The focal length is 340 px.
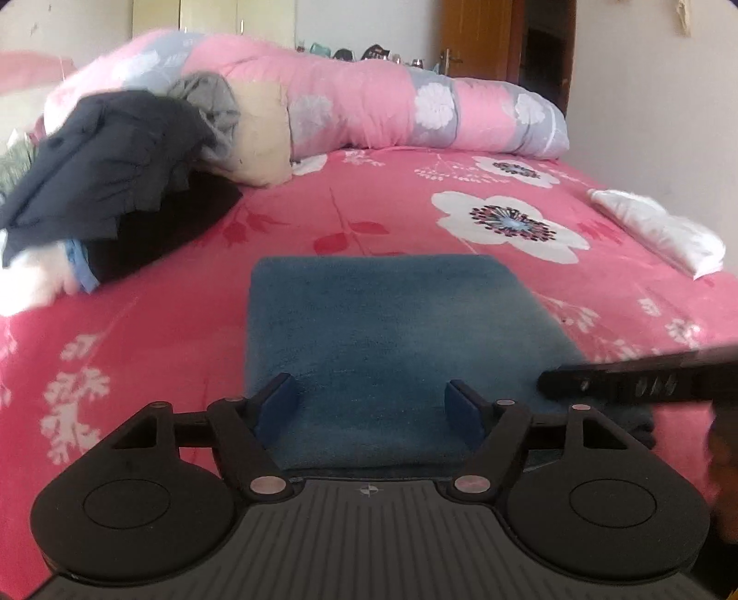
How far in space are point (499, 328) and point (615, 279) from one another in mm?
289

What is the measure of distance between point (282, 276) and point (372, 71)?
2.336 ft

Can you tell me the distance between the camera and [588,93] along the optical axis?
1443 mm

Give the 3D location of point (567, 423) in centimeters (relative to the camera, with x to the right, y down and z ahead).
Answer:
(5.4, 3.2, 7.8)

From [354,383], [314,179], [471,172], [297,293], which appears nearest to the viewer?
[354,383]

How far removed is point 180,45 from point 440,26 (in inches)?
99.21

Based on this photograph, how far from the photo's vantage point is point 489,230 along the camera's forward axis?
0.477 meters

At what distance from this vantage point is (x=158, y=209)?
370mm

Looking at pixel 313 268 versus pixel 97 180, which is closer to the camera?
pixel 313 268

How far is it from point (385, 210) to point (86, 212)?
0.423 m

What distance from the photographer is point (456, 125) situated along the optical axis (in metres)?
0.793

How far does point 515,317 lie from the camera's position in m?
0.247

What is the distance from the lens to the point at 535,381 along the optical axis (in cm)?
19.2

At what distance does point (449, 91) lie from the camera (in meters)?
0.755

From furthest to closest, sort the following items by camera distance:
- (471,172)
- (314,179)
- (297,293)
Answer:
(471,172) > (314,179) > (297,293)

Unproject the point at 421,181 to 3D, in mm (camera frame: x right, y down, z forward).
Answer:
(102, -243, 637)

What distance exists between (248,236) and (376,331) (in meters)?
0.324

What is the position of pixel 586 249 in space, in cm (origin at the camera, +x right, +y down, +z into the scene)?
(33.7, -8.8, 45.2)

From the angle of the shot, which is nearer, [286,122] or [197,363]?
[197,363]

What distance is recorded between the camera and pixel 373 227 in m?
0.470

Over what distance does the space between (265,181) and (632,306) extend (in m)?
0.631

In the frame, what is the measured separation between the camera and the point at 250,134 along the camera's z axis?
57.7 cm
